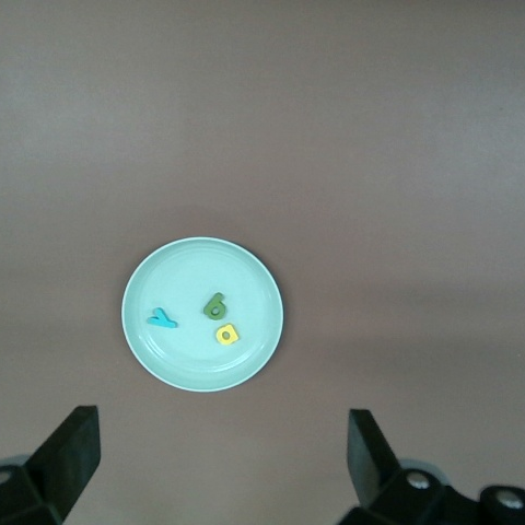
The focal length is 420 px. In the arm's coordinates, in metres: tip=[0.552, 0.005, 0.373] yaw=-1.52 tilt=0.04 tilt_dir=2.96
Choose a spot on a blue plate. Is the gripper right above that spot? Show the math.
Blue plate: at (202, 312)
Spot straight below the gripper: (246, 266)
Error right in the picture: about -0.056 m
Error up in the picture: about -0.059 m
Picture right, in the arm's axes = (cos(yaw), sin(yaw)) = (cos(-1.52), sin(-1.52)) = (0.051, -0.999)
Picture up, in the arm's axes = (-sin(yaw), cos(yaw)) = (0.999, 0.051)
Move = error right * picture right + error up * picture up = -0.056 * (0.051, -0.999) + (-0.059) * (0.999, 0.051) = (-0.062, 0.053) m
New position = tip + move = (0.552, 0.005) + (-0.062, 0.053) = (0.490, 0.058) m
Length of the move = sqrt((-0.062)^2 + 0.053^2) = 0.082 m
Lined up (within 0.02 m)? 0.082 >= 0.02, so no
